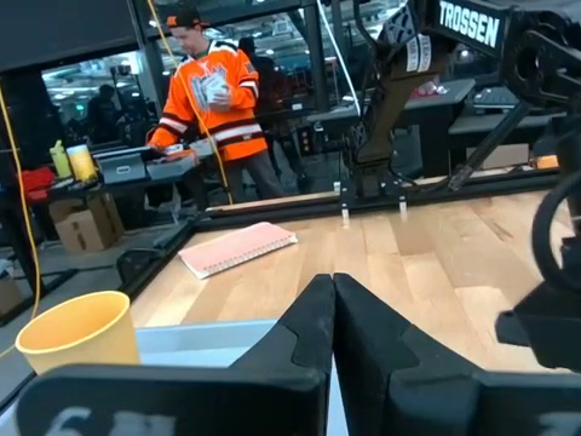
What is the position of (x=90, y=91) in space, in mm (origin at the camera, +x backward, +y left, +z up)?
(-3464, 1771, 1119)

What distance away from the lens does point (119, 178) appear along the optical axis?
2.037m

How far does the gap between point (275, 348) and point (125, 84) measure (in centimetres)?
388.4

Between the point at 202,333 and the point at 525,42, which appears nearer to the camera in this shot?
the point at 525,42

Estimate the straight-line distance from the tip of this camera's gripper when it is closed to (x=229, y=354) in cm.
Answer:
33.6

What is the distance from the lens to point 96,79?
11.298 feet

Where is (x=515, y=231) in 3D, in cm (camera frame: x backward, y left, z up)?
(-58.9, -34.2, -2.1)

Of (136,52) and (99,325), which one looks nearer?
(99,325)

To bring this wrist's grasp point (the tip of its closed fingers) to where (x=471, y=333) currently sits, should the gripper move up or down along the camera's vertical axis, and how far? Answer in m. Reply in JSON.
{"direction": "down", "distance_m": 0.095}

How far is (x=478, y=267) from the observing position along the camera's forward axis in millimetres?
510

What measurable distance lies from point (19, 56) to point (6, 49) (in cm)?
11.3

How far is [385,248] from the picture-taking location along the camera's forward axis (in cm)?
60.9

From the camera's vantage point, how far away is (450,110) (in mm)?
1125

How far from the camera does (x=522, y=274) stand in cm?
47.6

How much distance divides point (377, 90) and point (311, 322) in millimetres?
483

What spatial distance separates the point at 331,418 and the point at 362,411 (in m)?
0.273

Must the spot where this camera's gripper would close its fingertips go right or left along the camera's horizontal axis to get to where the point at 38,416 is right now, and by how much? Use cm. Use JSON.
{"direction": "left", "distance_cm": 3.5}

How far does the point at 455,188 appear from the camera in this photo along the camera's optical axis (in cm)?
75.2

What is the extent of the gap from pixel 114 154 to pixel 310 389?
2248 mm

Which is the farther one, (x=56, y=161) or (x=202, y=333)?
(x=56, y=161)

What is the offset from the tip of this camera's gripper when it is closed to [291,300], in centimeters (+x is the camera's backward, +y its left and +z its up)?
(-39.7, 1.0, -8.7)

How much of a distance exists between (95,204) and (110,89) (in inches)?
41.70

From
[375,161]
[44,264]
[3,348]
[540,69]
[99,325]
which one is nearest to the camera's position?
[540,69]

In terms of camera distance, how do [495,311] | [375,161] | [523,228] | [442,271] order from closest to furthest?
[495,311], [442,271], [523,228], [375,161]

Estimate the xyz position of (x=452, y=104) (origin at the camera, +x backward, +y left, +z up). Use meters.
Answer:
(-1.122, -0.465, 0.326)

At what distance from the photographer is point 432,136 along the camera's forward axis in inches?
45.43

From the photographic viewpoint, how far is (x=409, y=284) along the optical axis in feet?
1.635
